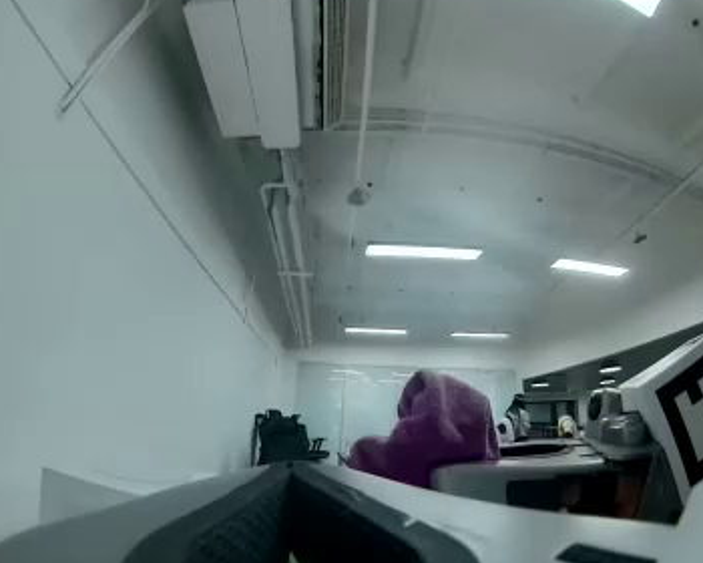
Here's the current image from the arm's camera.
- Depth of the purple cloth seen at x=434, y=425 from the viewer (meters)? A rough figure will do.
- 0.17 m
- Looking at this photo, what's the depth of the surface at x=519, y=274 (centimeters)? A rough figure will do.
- 511 cm
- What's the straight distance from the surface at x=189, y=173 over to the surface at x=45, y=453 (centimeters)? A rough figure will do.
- 173 cm
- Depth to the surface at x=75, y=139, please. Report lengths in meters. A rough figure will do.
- 0.74 m
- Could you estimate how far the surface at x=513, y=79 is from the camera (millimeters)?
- 2034 mm
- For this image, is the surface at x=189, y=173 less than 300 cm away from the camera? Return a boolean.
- true
